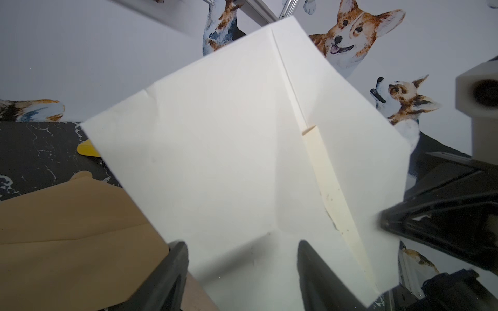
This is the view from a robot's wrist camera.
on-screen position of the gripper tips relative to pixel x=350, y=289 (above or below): Above
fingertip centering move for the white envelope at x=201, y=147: Left by 2.4 cm; up by 4.6 cm
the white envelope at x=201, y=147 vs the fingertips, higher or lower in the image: Higher
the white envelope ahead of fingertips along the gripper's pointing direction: 2.6 cm
